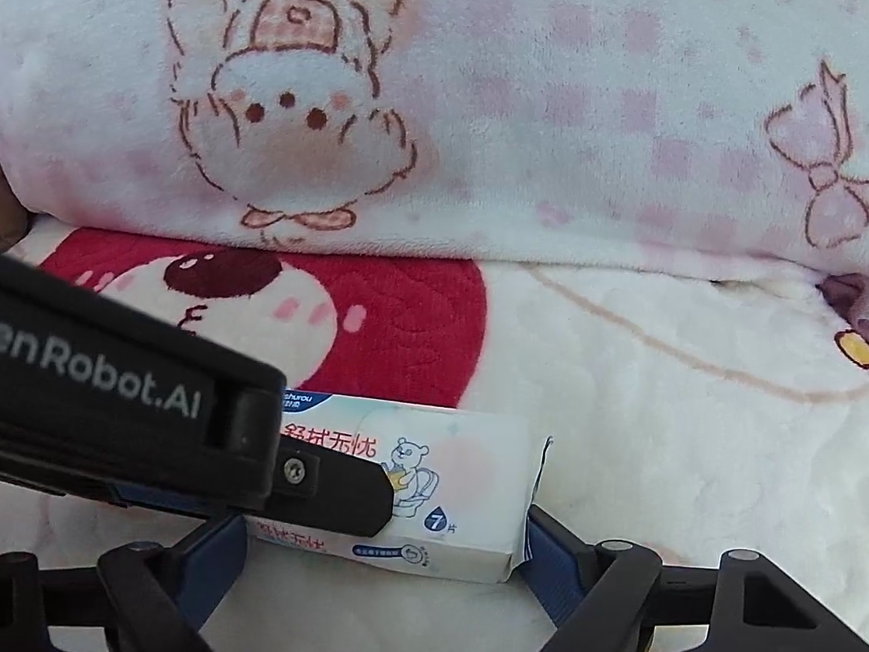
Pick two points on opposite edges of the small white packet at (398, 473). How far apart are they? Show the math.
Real span ≈ 4.2 cm
Edges: (385, 568), (409, 404)
Span in pixels = √((409 − 385)² + (568 − 404)²) = 166 px
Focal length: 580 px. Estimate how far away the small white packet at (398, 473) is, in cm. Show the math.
Distance from the camera = focal length × real span / span in pixels = 580 × 4.2 / 166 = 14.7 cm
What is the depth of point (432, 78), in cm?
18.6
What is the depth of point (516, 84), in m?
0.180
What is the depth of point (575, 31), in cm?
16.3
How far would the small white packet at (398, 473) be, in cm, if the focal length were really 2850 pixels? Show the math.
Distance from the camera = focal length × real span / span in pixels = 2850 × 4.2 / 166 = 72.1 cm
